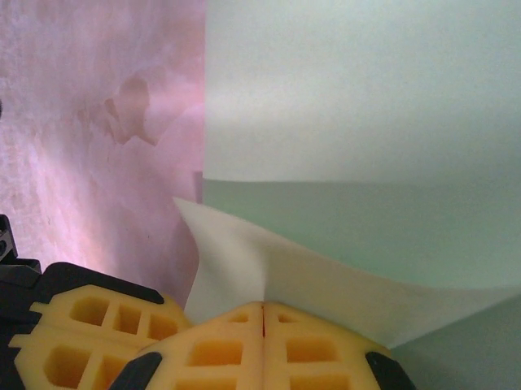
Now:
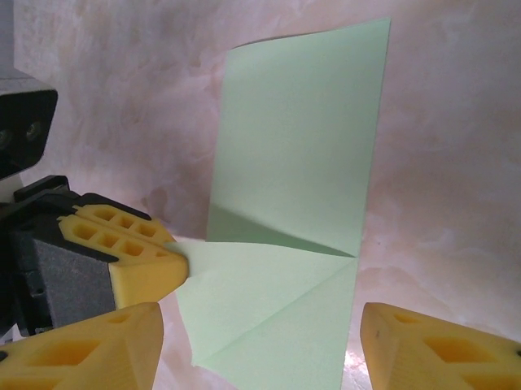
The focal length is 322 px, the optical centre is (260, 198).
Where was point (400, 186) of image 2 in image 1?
out of view
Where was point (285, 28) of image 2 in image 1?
out of view
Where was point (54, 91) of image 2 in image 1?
moved
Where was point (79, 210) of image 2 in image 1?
moved
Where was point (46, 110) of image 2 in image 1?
moved
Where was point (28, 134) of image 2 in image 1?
moved
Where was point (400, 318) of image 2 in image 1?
on the gripper
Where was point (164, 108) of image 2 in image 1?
out of view
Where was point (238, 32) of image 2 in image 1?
out of view
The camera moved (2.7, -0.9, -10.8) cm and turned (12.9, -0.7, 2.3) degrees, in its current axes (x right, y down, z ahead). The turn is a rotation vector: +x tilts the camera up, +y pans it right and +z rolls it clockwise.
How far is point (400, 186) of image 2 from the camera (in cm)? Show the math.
Match in image 1: out of view, so can't triangulate
Depth: about 12.4 cm
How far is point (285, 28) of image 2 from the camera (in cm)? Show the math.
Match in image 1: out of view, so can't triangulate
Depth: about 16.2 cm
